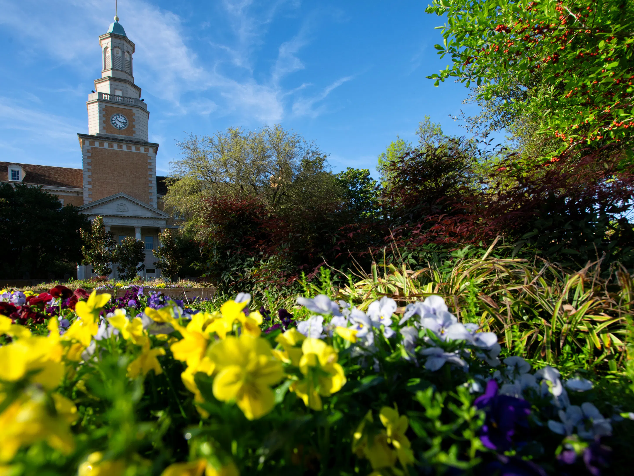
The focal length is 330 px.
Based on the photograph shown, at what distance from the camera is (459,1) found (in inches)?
175

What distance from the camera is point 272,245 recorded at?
4.37 metres

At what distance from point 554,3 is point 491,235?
2989 mm

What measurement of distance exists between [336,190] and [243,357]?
2053 centimetres

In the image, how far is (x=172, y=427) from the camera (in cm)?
75

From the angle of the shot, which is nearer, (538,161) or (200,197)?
(538,161)

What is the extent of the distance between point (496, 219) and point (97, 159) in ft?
120

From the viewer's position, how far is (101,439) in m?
0.67

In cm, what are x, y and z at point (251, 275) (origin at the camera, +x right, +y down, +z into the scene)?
(-91, 52, 455)

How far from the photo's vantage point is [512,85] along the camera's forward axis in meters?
8.54

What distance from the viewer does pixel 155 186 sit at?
33.5 m

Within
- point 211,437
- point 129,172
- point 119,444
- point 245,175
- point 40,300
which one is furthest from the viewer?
point 129,172

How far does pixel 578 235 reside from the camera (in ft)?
8.75

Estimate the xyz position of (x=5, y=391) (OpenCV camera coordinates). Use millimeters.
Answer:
(-470, 231, 494)

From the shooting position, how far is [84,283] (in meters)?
11.9

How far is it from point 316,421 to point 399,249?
3090mm

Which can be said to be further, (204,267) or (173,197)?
(173,197)

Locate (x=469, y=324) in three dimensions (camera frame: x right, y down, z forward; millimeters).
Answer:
(464, 264, 999)

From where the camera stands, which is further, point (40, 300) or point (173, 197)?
point (173, 197)

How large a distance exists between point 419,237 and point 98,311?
2.81 meters

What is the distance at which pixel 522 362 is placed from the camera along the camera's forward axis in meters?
1.05

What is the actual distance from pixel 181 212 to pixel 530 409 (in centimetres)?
2215

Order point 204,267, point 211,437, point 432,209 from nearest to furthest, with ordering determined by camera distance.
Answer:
1. point 211,437
2. point 432,209
3. point 204,267
